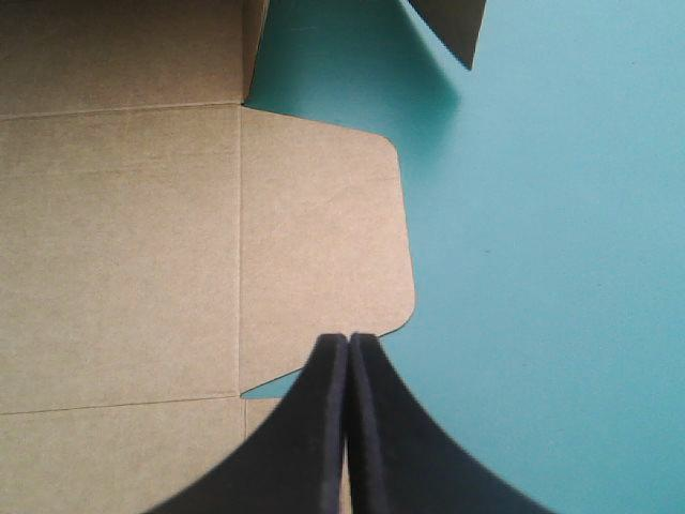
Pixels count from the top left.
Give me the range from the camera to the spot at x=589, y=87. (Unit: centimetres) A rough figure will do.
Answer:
Roughly 34 cm from the viewpoint.
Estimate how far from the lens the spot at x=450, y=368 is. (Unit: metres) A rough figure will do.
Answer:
0.28 m.
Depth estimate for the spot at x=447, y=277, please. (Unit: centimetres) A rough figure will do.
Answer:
Its depth is about 29 cm.
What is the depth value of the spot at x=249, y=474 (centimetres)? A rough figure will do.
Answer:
7 cm from the camera.
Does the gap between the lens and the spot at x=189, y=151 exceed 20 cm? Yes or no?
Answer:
Yes.
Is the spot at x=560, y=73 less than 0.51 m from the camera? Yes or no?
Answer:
Yes.
